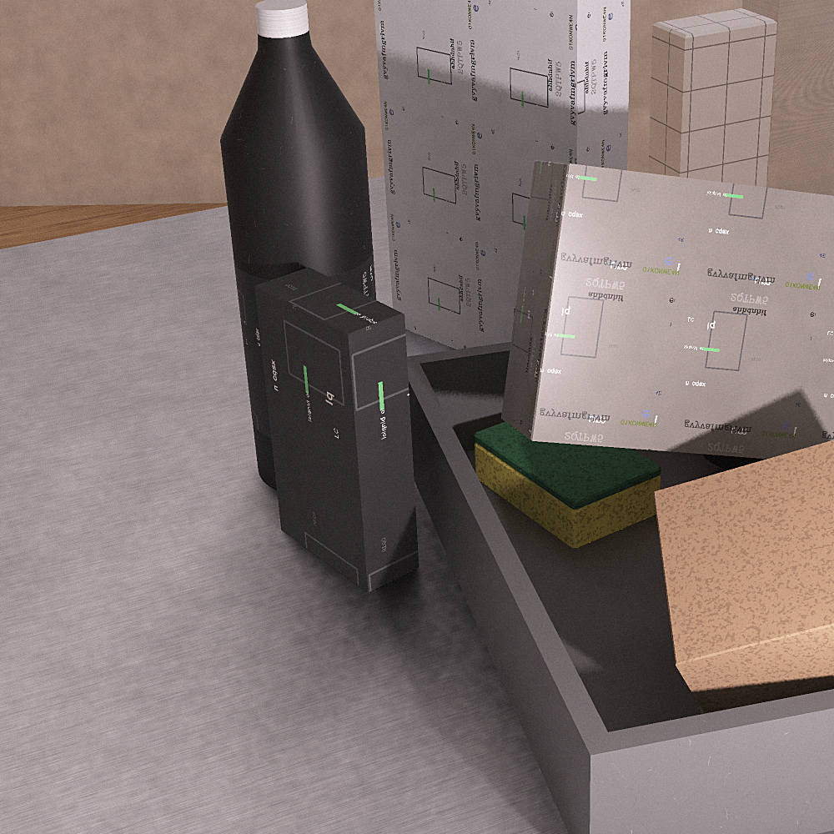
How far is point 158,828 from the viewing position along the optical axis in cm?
73.0

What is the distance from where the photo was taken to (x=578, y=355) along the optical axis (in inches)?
31.97

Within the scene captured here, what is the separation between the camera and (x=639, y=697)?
794 mm

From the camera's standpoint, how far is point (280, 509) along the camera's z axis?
3.104 ft

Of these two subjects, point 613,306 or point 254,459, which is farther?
point 254,459

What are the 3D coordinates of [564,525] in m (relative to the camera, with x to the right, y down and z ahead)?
(0.089, 0.066, 0.915)

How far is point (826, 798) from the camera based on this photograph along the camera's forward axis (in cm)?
69.7

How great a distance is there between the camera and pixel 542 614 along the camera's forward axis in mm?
742

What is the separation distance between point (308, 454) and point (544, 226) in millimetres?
197

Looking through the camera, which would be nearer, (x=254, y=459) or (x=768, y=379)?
(x=768, y=379)

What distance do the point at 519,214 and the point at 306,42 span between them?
0.24m

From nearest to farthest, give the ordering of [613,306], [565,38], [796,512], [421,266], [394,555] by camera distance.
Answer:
[796,512]
[613,306]
[394,555]
[565,38]
[421,266]

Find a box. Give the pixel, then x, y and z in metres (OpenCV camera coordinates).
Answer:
(340,424), at (-0.043, 0.004, 0.850)

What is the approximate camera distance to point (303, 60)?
88.0 centimetres

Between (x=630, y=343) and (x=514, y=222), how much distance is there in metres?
0.28

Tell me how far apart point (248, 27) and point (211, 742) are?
3.09m

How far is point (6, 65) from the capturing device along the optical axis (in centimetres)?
374.5

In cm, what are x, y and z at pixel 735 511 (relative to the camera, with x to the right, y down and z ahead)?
(15.8, 4.7, 74.9)
